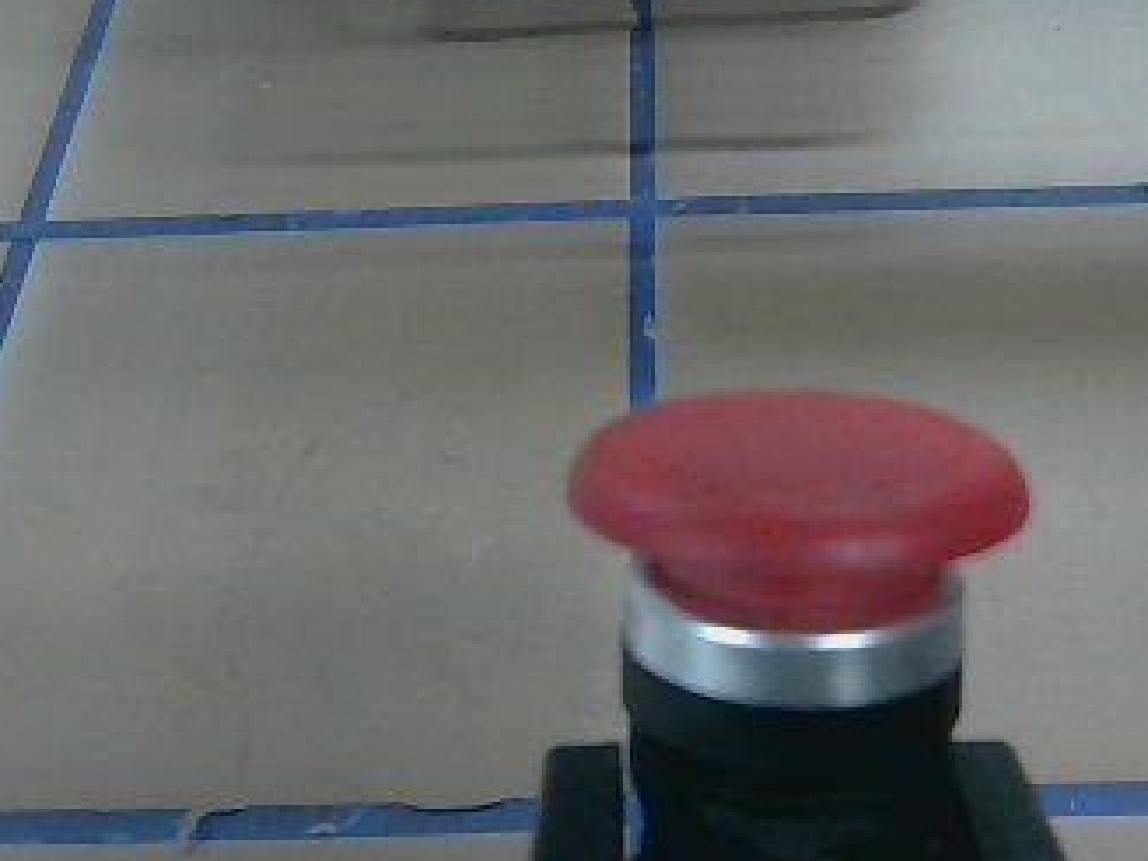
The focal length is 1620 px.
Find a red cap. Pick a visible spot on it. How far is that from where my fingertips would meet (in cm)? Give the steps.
Where the fingertips would meet: at (776, 843), depth ≈ 16.0 cm
Red cap: at (785, 509), depth ≈ 12.4 cm
Forward = object depth - fingertip depth = 12.4 - 16.0 = -3.6 cm
Right of the fingertips ≈ -0.2 cm
Down from the fingertips ≈ -3.8 cm
Straight-line distance = √(forward² + right² + down²) = √((-3.6)² + (-0.2)² + (-3.8)²) = 5.2 cm
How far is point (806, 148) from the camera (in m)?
0.65
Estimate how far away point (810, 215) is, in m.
0.62
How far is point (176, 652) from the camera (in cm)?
51.0
